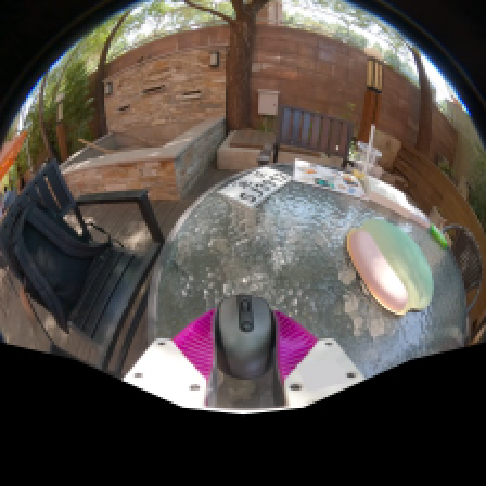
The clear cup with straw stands 5.7 inches high.
